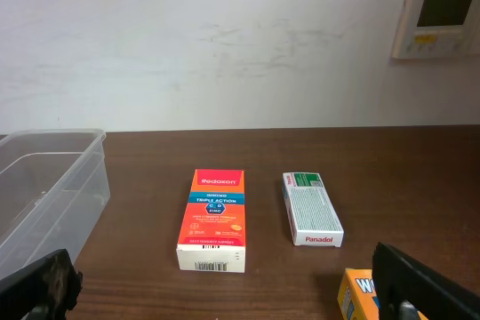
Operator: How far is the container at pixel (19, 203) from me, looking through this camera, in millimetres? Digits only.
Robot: 400
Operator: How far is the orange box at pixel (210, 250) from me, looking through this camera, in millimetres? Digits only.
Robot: 282
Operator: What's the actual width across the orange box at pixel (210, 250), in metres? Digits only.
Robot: 0.067
